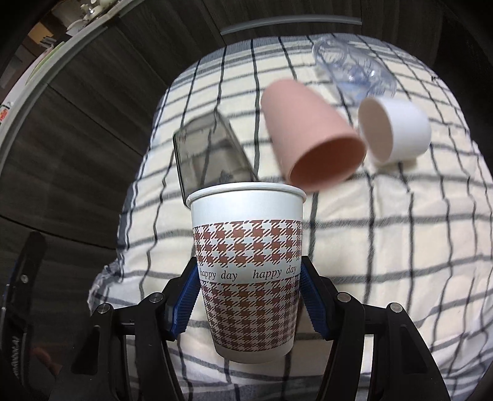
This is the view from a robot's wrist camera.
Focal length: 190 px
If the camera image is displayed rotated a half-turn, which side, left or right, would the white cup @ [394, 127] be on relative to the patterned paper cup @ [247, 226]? left
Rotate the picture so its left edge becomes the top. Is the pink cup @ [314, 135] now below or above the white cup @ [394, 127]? above
